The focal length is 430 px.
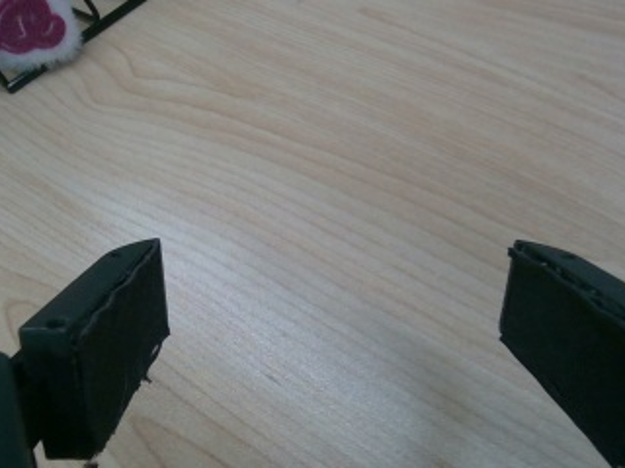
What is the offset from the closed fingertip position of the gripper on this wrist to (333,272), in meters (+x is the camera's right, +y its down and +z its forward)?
(0.003, 0.007, 0.041)

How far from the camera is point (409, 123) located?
19.0cm

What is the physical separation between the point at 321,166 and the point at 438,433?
0.353 ft

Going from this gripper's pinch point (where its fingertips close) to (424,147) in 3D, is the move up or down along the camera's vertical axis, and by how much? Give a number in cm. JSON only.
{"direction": "up", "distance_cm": 4.3}

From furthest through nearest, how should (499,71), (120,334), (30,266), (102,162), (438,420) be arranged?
1. (499,71)
2. (102,162)
3. (30,266)
4. (438,420)
5. (120,334)

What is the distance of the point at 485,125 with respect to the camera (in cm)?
18.8

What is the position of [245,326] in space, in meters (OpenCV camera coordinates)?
(-0.023, 0.031, 0.143)

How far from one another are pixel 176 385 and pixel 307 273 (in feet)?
0.187

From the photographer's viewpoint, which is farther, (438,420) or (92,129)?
(92,129)

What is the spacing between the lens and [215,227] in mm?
164

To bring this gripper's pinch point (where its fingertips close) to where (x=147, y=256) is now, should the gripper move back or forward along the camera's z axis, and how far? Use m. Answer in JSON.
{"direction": "back", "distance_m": 0.027}

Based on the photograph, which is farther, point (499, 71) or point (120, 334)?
point (499, 71)

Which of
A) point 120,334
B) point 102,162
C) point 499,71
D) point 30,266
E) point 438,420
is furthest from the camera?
point 499,71

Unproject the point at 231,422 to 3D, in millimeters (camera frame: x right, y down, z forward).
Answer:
(-25, 57, 127)

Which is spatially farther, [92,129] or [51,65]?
[51,65]

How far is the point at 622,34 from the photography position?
217 millimetres

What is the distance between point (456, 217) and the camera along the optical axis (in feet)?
0.537

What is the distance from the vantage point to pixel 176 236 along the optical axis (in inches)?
6.39

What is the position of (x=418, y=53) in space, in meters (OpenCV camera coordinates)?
(0.053, -0.091, 0.215)

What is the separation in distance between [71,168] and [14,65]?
3.14 inches

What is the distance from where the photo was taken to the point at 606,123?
18.6cm

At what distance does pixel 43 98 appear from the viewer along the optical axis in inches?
8.16

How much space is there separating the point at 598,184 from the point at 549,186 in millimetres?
19

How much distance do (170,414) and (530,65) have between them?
0.217 meters

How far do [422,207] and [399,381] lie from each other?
67 millimetres

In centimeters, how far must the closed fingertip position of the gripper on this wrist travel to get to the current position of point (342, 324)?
3.9

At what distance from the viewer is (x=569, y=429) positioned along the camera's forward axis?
4.92 inches
